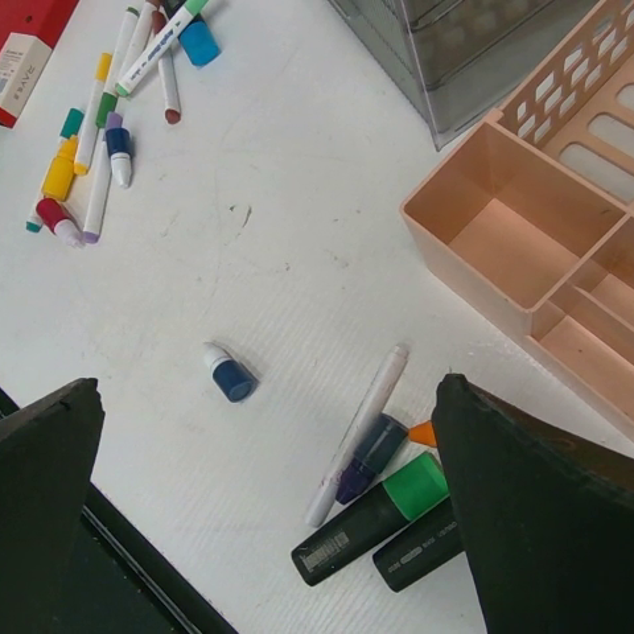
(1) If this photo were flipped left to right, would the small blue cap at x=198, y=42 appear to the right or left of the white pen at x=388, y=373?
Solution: right
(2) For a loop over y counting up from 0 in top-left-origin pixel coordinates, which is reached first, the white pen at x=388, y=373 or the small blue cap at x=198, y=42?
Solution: the small blue cap
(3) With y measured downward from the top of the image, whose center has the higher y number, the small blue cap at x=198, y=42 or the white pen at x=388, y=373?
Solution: the white pen
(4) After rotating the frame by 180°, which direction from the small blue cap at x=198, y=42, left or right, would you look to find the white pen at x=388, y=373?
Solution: left
